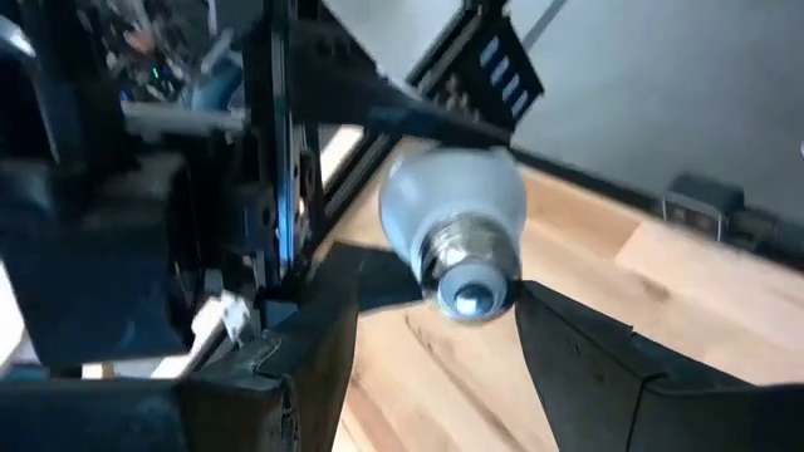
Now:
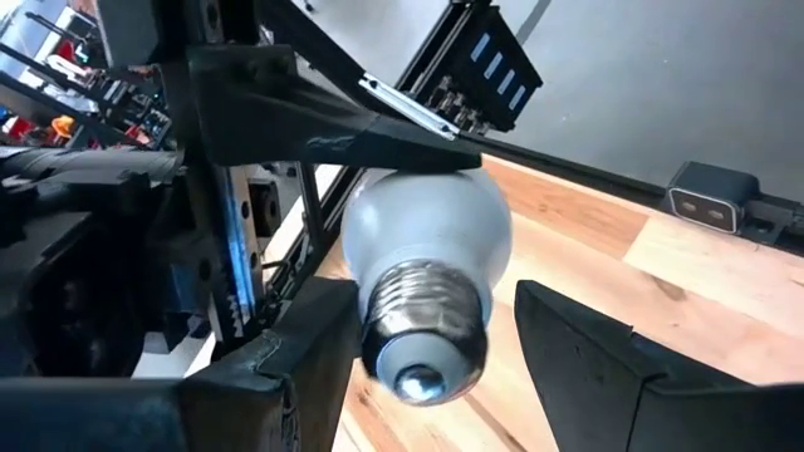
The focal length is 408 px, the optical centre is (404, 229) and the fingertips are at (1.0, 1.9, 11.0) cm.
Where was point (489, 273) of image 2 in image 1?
[516, 230]
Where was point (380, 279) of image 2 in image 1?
[434, 225]
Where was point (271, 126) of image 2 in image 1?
[343, 95]
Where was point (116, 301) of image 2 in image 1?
[186, 235]
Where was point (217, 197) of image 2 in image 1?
[276, 157]
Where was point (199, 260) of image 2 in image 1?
[263, 207]
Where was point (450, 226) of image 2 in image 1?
[483, 191]
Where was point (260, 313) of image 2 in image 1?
[296, 267]
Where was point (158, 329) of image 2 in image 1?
[218, 267]
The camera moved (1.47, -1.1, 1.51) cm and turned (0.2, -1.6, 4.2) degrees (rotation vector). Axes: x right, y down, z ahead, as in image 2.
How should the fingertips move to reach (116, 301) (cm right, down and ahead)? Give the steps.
Match in image 1: (186, 235)
Lens distortion: small
Without the rotation = (186, 235) rotated by (-0.2, 1.6, -4.2) degrees = (201, 252)
Shift in x = 201 − 116 = 85 px
Pixels from centre = 201 − 404 = -203 px
Depth = (focal length × move right − pixels from centre × move ahead) ÷ shift = (408 × 1.47 − (-203) × 1.51) ÷ 85 = (599.76 − (-306.53)) ÷ 85 = 906.29 ÷ 85 = 10.7 cm
Right of the camera = (x − centre x) × depth ÷ focal length = (116 − 404) × 10.7 ÷ 408 = -7.6 cm
Down from the camera = (y − centre y) × depth ÷ focal length = (301 − 229) × 10.7 ÷ 408 = 1.9 cm
Offset = (right, down, depth) − fingertips = (-7.6, 1.9, 10.7) − (1.0, 1.9, 11.0) = (-8.6, 0.0, -0.3) cm
Is that point where the fingertips would close? no
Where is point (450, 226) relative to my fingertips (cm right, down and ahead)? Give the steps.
Match in image 1: (483, 191)
Lens distortion: small
Without the rotation = (483, 191) rotated by (-0.2, 1.6, -4.2) degrees = (492, 186)
Shift in x = 492 − 450 = 42 px
Pixels from centre = 492 − 404 = 88 px
Depth = (focal length × move right − pixels from centre × move ahead) ÷ shift = (408 × 1.47 − 88 × 1.51) ÷ 42 = (599.76 − 132.88) ÷ 42 = 466.88 ÷ 42 = 11.1 cm
Right of the camera = (x − centre x) × depth ÷ focal length = (450 − 404) × 11.1 ÷ 408 = 1.3 cm
Down from the camera = (y − centre y) × depth ÷ focal length = (226 − 229) × 11.1 ÷ 408 = -0.1 cm
Offset = (right, down, depth) − fingertips = (1.3, -0.1, 11.1) − (1.0, 1.9, 11.0) = (0.3, -2.0, 0.1) cm
Is that point where the fingertips would close? no
